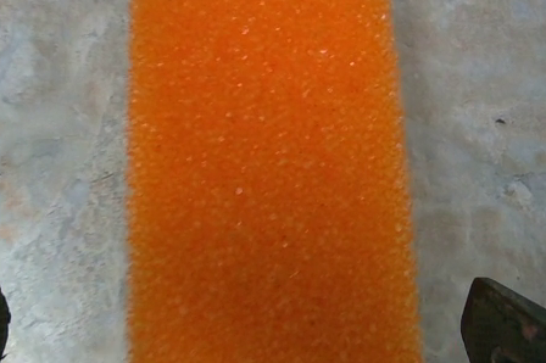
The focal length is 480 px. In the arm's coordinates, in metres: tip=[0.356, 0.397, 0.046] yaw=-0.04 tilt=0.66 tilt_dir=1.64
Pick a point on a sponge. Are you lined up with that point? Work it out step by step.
Sponge: at (269, 180)
Where the gripper would land if lowered vertically: (240, 296)
Gap right in the picture ≈ 0.008 m
Gap up in the picture ≈ 0.026 m
Picture right, in the arm's axes = (cos(yaw), sin(yaw)) = (cos(-0.04), sin(-0.04)) = (0.999, -0.040)
Picture up, in the arm's axes = (-sin(yaw), cos(yaw)) = (0.040, 0.999)
Move = gap right · picture right + gap up · picture up = 0.008 · (0.999, -0.040) + 0.026 · (0.040, 0.999) = (0.009, 0.026) m
Goal = tip + move = (0.356, 0.397) + (0.009, 0.026) = (0.365, 0.423) m
Length of the move = √(0.009² + 0.026²) = 0.028 m
Lined up (within 0.02 m)? 0.028 ≥ 0.02, so no
